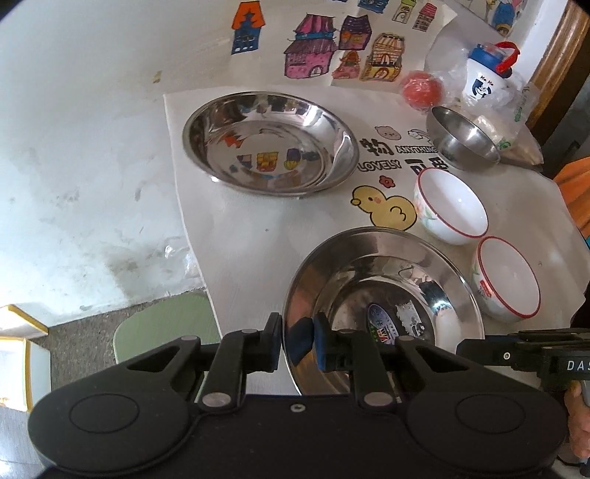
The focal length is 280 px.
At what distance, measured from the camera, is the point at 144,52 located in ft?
0.760

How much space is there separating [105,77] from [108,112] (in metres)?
0.054

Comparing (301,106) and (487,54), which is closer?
(301,106)

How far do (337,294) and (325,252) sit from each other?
30mm

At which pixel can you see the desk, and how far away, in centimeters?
(246, 245), 19.7 centimeters

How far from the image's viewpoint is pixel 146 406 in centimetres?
5.2

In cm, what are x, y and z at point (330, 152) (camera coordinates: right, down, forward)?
(3.1, -9.8, 25.2)

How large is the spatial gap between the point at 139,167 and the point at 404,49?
0.494 metres

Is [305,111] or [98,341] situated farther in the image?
[98,341]

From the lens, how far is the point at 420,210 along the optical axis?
0.231 metres

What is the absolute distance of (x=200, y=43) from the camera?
0.256 metres

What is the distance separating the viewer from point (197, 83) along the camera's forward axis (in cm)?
30.4

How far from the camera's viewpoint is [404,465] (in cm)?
3.8

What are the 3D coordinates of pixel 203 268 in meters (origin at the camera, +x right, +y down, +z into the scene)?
(-0.064, 0.010, 0.180)

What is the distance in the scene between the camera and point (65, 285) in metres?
0.511

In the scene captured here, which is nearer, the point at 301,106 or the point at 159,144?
the point at 301,106

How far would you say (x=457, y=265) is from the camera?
0.762 ft

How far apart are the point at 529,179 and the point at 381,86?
0.360 m
